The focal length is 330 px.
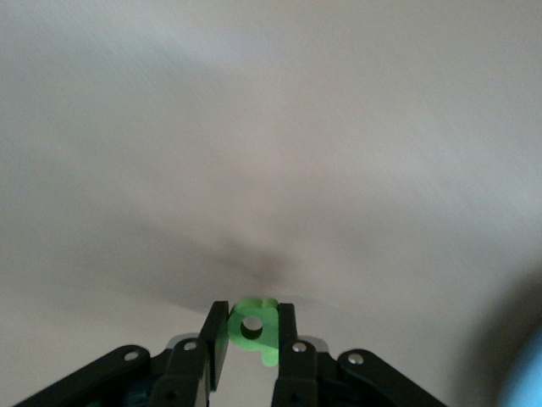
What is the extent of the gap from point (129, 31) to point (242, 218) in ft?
0.325

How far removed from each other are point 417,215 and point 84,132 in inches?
6.57

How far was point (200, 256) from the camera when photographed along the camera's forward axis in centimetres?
16.9

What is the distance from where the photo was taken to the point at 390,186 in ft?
0.520

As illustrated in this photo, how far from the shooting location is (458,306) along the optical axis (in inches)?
6.76

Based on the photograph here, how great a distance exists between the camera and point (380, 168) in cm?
15.7

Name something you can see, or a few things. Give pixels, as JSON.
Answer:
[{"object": "green letter", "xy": [254, 326]}]

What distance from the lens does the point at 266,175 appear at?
0.159 m

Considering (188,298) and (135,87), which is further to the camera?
(188,298)

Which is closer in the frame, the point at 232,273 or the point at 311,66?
the point at 311,66

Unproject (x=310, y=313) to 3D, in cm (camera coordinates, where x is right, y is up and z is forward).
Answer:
(2.0, -5.7, 17.5)

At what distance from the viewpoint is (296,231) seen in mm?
165

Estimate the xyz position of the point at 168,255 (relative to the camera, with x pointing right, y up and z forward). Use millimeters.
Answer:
(-55, -25, 170)

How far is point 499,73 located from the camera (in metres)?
0.146

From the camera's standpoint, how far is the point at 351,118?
152 mm

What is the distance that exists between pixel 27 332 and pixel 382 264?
7.81 inches

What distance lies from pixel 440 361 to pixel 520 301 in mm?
52
